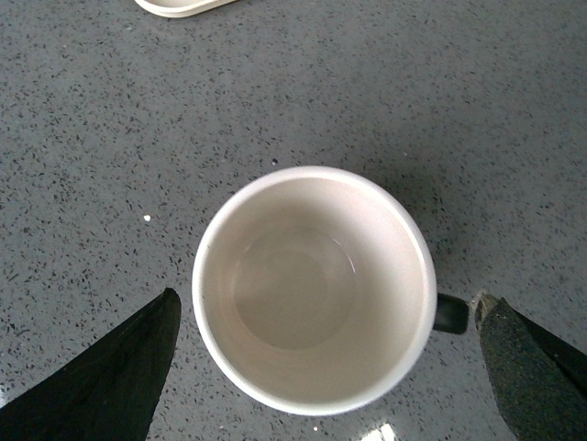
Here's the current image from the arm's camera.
Question: in gripper frame, up/down to the mug at <318, 305>? Answer in mm.
Answer: down by 81 mm

Question: How far ahead of the fingertips, in the direction they point, is the mug at <318, 305>? Answer in mm.
Answer: 88 mm

